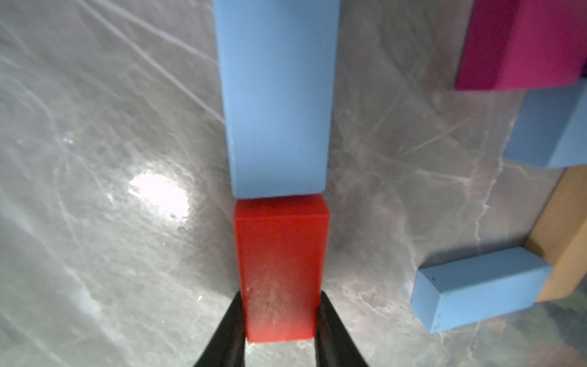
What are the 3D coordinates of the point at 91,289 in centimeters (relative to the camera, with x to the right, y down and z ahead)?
(-8.0, 4.1, 8.4)

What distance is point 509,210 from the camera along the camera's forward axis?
0.335 feet

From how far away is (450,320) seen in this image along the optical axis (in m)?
0.104

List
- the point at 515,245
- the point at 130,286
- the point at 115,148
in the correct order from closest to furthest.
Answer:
the point at 115,148 < the point at 130,286 < the point at 515,245

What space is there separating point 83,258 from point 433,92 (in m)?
0.144

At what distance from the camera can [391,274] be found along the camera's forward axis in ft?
0.352

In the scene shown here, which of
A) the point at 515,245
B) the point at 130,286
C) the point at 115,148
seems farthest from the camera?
the point at 515,245

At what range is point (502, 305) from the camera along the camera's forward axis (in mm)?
107

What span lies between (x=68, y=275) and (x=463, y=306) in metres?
0.177

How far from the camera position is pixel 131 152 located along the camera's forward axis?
0.068m

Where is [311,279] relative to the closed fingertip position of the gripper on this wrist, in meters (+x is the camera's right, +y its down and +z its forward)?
(0.010, -0.018, -0.021)

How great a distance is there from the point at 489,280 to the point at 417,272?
3.0 cm

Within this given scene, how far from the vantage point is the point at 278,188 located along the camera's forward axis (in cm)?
6.2

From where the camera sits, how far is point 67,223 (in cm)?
7.3

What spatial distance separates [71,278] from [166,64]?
0.285 ft

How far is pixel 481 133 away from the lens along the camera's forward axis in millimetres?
84

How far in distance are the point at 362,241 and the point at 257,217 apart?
5.7cm

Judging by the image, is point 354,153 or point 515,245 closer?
point 354,153

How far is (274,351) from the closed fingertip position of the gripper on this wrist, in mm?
43

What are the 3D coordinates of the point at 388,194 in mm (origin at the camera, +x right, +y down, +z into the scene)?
(45, 4, 88)

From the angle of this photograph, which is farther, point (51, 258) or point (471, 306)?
point (471, 306)

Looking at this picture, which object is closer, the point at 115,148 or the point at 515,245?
the point at 115,148

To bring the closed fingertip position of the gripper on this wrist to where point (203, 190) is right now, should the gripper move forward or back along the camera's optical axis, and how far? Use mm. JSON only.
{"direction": "back", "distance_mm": 19}

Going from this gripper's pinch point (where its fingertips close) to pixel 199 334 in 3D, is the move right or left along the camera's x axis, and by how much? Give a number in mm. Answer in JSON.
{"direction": "left", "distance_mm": 43}

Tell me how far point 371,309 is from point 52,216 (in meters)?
0.148

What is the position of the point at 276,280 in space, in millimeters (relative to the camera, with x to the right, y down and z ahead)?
(-3, 32, 73)

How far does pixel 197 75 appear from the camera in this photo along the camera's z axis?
0.062m
